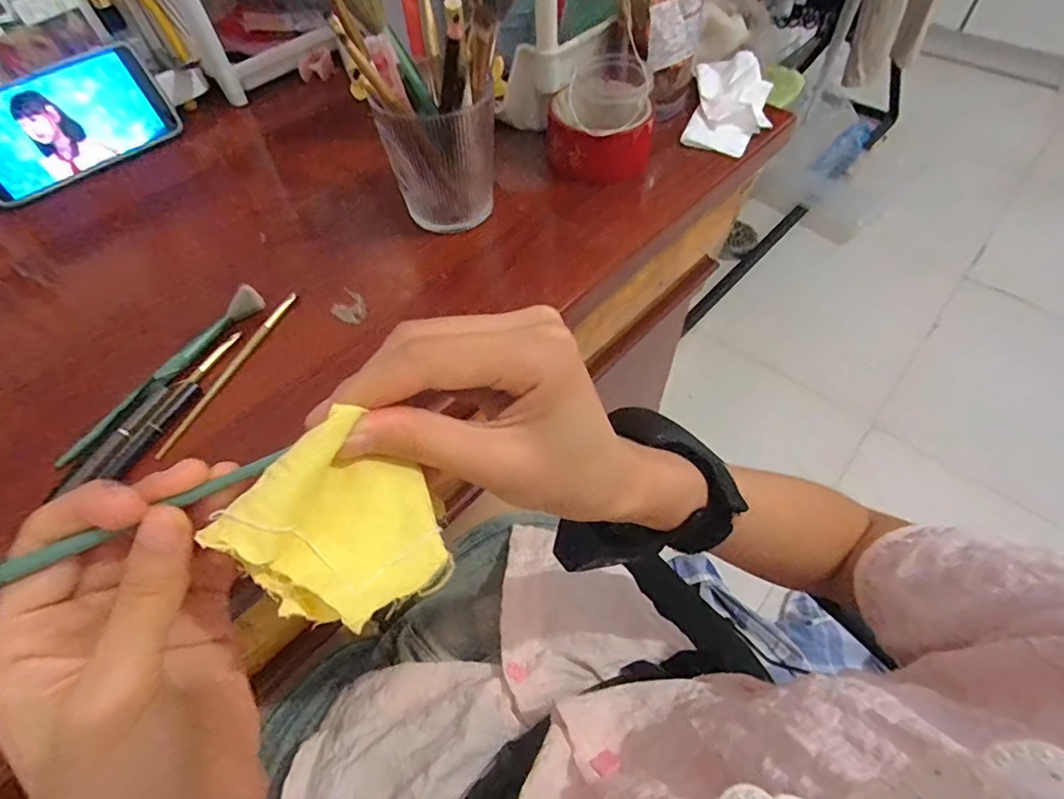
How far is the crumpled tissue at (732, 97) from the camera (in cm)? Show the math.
Opposite edges: (737, 52), (737, 158)
Physical size across the line of sight ≈ 10.0 cm
Apparent size = 158 - 52 = 106 px
Focal length ≈ 550 px
Depth = focal length · physical size / apparent size = 550 · 10.0 / 106 = 51.9 cm
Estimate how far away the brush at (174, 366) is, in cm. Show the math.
Opposite edges: (55, 461), (262, 296)
Physical size across the line of sight ≈ 17.3 cm
Apparent size = √((262 - 55)² + (461 - 296)²) = 265 px
Depth = focal length · physical size / apparent size = 550 · 17.3 / 265 = 35.9 cm
